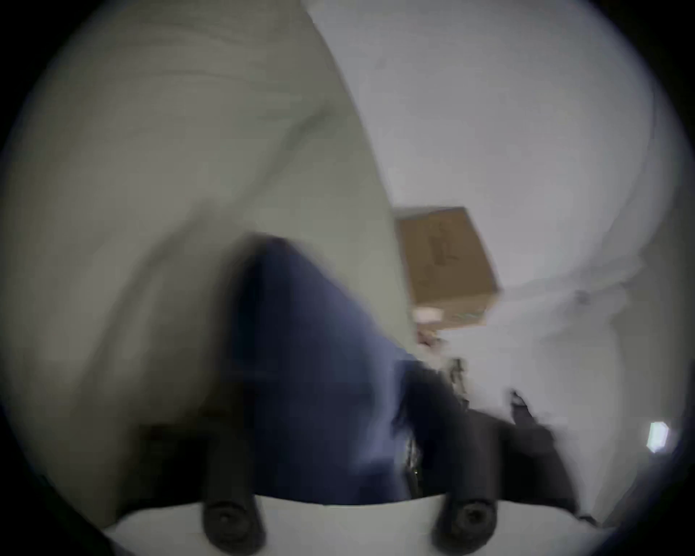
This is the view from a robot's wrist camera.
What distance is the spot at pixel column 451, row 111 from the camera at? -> ~25.7 inches
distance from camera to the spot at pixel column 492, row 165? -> ~34.0 inches
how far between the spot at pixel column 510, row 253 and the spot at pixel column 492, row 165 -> ~39.8 inches
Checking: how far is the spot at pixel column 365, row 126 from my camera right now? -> ~30.3 inches
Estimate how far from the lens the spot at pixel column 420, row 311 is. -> ~41.6 inches
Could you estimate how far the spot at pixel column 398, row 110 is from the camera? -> ~27.1 inches
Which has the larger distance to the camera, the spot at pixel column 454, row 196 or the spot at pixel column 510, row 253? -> the spot at pixel column 510, row 253
